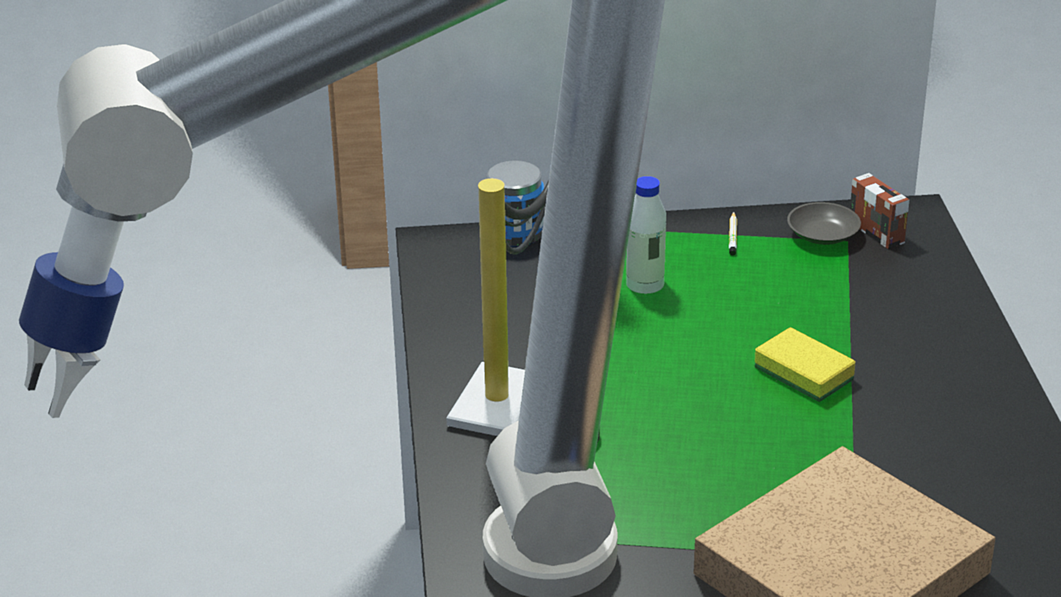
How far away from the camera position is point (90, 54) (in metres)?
1.760

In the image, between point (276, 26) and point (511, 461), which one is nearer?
point (276, 26)

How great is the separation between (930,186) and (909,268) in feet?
4.910

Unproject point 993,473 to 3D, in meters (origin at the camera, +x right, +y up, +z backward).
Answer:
(0.519, -0.196, -2.228)

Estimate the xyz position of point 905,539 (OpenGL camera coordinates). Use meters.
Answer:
(0.388, -0.249, -2.058)

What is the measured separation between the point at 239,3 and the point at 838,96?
2.338 m

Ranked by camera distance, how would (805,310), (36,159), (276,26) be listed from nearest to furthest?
(276,26)
(805,310)
(36,159)

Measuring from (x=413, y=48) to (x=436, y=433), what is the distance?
0.635 meters

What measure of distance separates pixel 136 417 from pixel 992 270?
5.294ft

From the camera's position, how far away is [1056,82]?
173.32 inches

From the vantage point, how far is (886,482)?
7.009ft

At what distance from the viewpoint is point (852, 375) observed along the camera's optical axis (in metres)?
2.369

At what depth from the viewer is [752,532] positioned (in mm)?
2070

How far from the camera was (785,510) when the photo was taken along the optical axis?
2.099m

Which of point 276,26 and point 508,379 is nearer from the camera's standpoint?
point 276,26

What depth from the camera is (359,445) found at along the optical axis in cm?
334.3

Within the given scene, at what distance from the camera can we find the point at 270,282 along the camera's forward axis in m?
3.764
